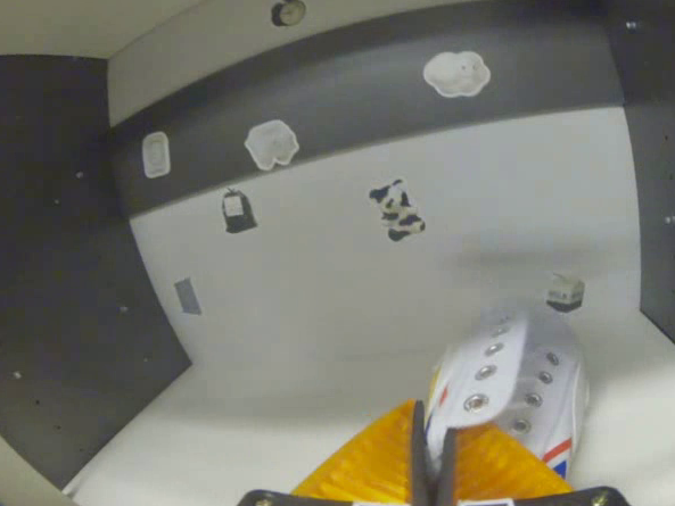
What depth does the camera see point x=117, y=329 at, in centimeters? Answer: Close to 32cm.
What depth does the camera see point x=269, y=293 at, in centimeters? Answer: Close to 34cm.
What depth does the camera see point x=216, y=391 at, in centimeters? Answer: Close to 33cm.
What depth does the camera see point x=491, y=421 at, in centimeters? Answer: Close to 11cm.
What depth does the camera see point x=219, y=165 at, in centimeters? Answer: Close to 31cm.
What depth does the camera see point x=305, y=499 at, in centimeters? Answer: Close to 7cm.
